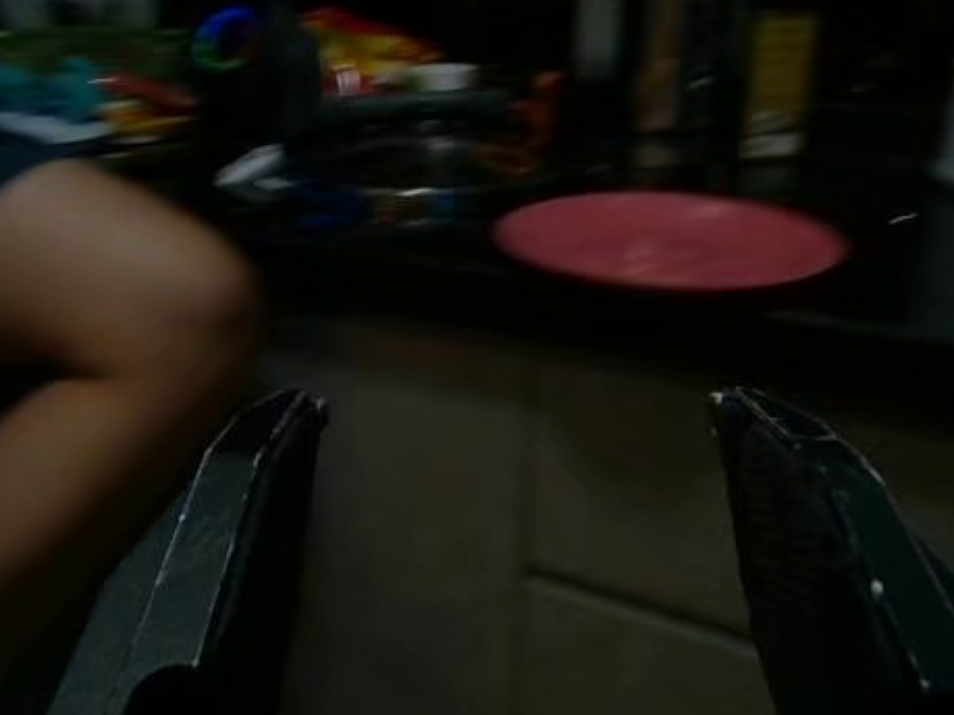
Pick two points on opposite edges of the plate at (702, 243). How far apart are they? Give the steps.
Real size: about 21.5 cm
Edges: (495, 232), (846, 251)
Apparent size = sqrt((846 - 495)^2 + (251 - 232)^2) = 352 px
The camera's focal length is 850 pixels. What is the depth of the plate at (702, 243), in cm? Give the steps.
Depth = focal length * real size / apparent size = 850 * 21.5 / 352 = 51.9 cm
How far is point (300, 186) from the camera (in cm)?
72.3
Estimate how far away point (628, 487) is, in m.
0.558
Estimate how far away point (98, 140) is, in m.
0.900
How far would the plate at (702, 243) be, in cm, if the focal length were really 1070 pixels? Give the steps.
Depth = focal length * real size / apparent size = 1070 * 21.5 / 352 = 65.4 cm
